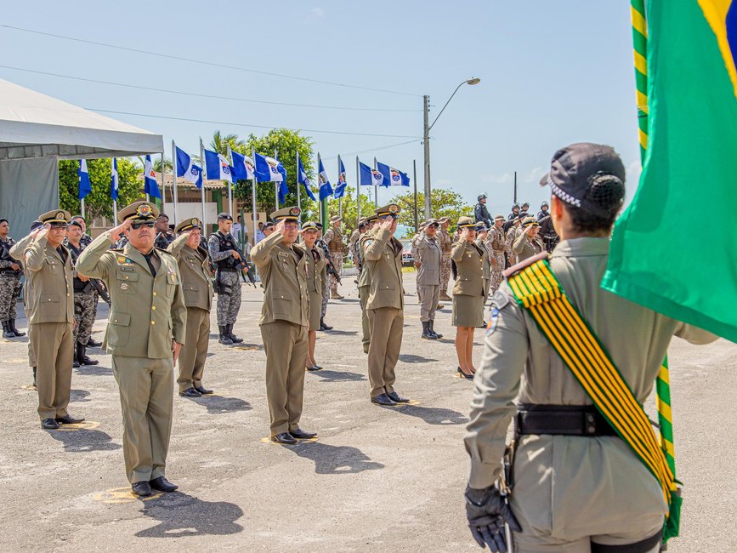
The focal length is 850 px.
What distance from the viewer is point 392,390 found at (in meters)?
9.28

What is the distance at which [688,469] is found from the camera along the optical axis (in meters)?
6.21

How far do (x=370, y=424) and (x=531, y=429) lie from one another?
5.61 meters

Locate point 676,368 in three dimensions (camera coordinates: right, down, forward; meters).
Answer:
(3.90, 1.17, 10.64)

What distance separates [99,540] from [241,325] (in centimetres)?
1136

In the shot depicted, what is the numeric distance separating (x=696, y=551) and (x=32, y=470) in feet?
16.5

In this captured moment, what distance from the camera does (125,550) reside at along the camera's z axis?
5.09 metres

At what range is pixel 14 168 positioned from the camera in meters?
24.0

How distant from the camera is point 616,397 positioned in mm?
2637

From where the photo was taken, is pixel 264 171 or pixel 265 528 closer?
pixel 265 528

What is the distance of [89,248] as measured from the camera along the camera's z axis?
641cm

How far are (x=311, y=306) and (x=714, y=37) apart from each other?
9.28 m

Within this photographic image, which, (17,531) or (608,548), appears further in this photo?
(17,531)

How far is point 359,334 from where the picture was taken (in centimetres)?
1524

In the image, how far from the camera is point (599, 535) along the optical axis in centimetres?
267

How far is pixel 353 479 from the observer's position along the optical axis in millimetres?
6422

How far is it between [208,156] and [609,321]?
2840 cm

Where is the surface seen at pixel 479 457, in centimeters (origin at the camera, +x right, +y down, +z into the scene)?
(35, 57, 266)

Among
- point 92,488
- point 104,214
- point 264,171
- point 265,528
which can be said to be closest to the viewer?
point 265,528

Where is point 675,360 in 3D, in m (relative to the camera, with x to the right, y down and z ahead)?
(4.13, 1.13, 11.31)

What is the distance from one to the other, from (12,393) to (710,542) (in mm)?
8023

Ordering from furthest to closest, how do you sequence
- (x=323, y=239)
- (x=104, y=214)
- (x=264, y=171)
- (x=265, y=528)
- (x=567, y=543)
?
(x=104, y=214) → (x=264, y=171) → (x=323, y=239) → (x=265, y=528) → (x=567, y=543)

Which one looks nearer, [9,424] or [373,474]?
[373,474]
